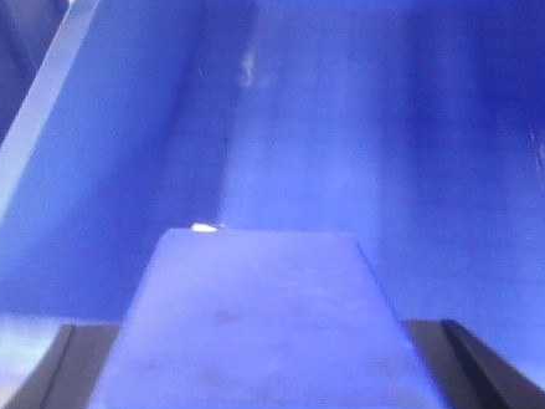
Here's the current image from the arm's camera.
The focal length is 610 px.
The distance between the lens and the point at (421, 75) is 56.1 cm.
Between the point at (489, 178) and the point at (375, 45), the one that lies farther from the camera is the point at (375, 45).
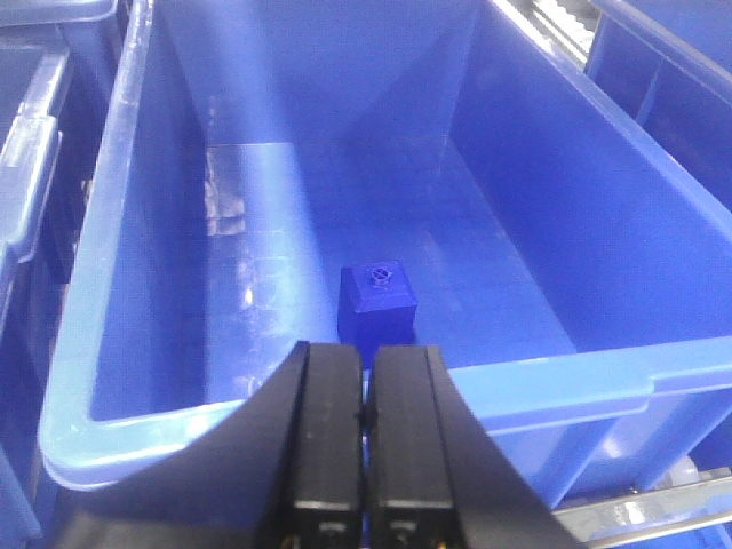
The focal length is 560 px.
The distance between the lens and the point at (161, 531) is 5.6 cm.
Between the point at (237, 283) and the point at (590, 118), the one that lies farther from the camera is the point at (237, 283).
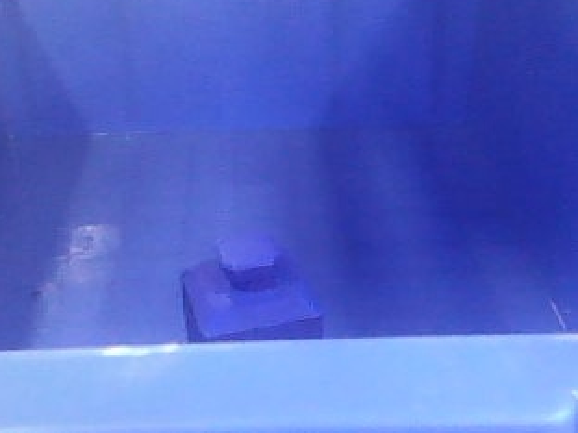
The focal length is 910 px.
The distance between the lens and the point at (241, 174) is 55.9 cm.
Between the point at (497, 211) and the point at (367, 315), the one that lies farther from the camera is the point at (497, 211).
